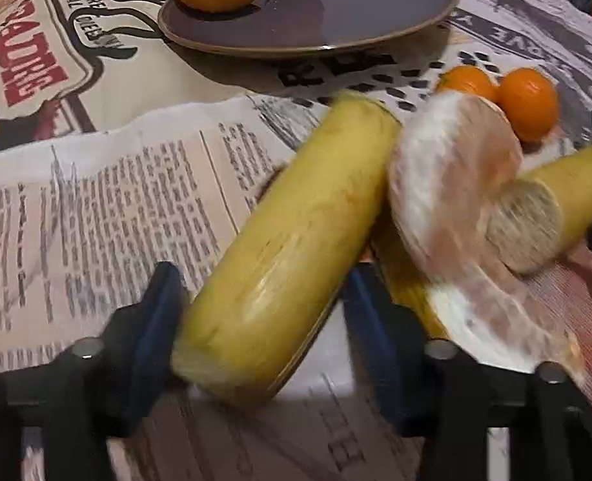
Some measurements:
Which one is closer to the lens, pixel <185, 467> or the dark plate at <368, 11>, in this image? pixel <185, 467>
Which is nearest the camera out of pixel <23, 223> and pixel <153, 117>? pixel <23, 223>
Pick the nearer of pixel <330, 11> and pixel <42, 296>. pixel <42, 296>
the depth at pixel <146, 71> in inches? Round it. 7
